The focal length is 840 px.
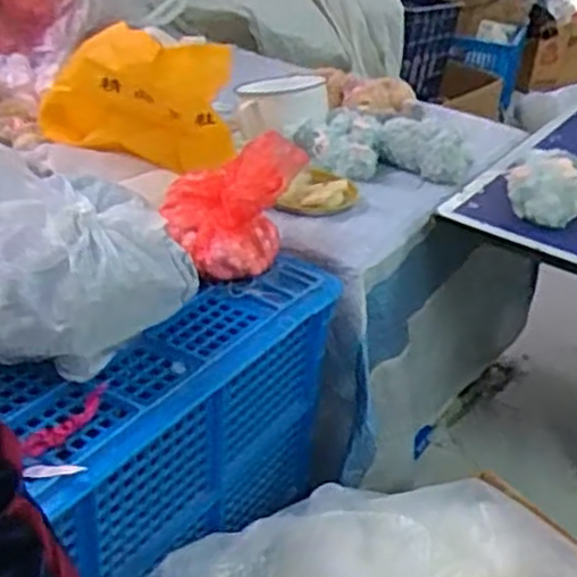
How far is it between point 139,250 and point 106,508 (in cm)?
22.6

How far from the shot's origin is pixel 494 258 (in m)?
1.390

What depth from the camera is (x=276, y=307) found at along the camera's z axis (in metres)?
0.883

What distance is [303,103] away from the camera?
1198 mm

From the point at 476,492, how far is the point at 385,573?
0.617 feet

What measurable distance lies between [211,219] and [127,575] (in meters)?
0.373

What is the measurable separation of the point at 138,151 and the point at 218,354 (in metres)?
0.409

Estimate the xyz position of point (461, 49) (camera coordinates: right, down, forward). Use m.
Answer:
(0.540, -0.745, 2.596)

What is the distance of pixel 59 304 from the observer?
27.54 inches

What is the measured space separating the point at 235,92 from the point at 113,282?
59.4cm

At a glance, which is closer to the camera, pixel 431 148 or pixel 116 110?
pixel 116 110

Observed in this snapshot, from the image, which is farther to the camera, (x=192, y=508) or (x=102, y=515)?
(x=192, y=508)

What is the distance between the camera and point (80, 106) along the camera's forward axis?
105.2 cm

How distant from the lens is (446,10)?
211.1cm

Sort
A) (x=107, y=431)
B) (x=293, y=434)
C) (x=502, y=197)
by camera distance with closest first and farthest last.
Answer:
(x=107, y=431) → (x=293, y=434) → (x=502, y=197)

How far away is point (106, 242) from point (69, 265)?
42 millimetres

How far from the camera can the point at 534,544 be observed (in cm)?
85.3

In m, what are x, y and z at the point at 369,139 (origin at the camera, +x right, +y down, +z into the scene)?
(0.118, -0.218, 1.218)

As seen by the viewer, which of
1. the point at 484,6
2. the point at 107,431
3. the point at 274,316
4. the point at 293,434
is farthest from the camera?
the point at 484,6

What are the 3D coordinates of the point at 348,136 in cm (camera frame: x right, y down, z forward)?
(8.6, -21.8, 120.4)

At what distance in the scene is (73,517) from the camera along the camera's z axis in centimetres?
64.4

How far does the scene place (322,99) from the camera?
1207mm

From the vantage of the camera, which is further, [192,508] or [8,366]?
[192,508]
